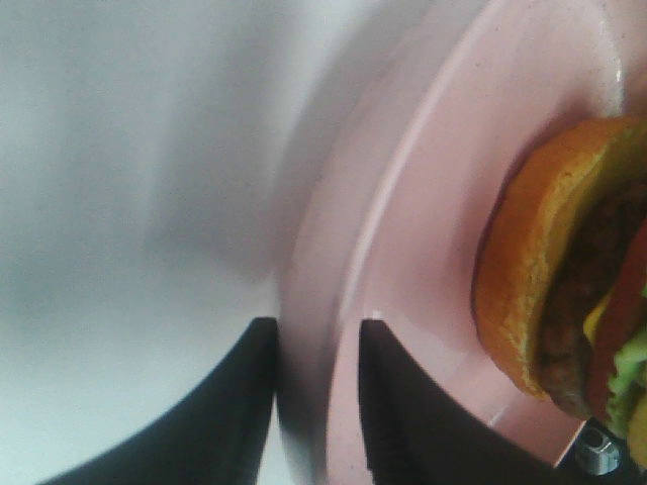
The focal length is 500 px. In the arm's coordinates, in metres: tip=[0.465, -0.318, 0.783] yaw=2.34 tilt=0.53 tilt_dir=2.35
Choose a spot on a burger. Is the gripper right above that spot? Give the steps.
Burger: pixel (566, 293)
Where the gripper would land: (285, 317)
Error right in the image ≈ 0.074 m
Error up in the image ≈ 0.003 m
Image right, in the arm's axes = (cos(yaw), sin(yaw)) = (cos(2.34), sin(2.34)) = (-0.696, 0.718)
Image up, in the arm's axes = (-sin(yaw), cos(yaw)) = (-0.718, -0.696)
Move = error right × image right + error up × image up = 0.074 × (-0.696, 0.718) + 0.003 × (-0.718, -0.696) = (-0.054, 0.051) m
New position = tip + move = (0.465, -0.318) + (-0.054, 0.051) = (0.411, -0.267) m
Length of the move = √((-0.054)² + 0.051²) = 0.074 m
Lined up (within 0.02 m)? 0.074 ≥ 0.02, so no
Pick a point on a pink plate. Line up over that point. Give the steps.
Pink plate: pixel (425, 202)
Where the gripper would land: (285, 317)
Error right in the image ≈ 0.044 m
Error up in the image ≈ 0.027 m
Image right, in the arm's axes = (cos(yaw), sin(yaw)) = (cos(2.34), sin(2.34)) = (-0.696, 0.718)
Image up, in the arm's axes = (-sin(yaw), cos(yaw)) = (-0.718, -0.696)
Move = error right × image right + error up × image up = 0.044 × (-0.696, 0.718) + 0.027 × (-0.718, -0.696) = (-0.050, 0.013) m
New position = tip + move = (0.465, -0.318) + (-0.050, 0.013) = (0.415, -0.305) m
Length of the move = √((-0.050)² + 0.013²) = 0.052 m
Lined up to begin with (within 0.02 m)? 0.052 ≥ 0.02, so no
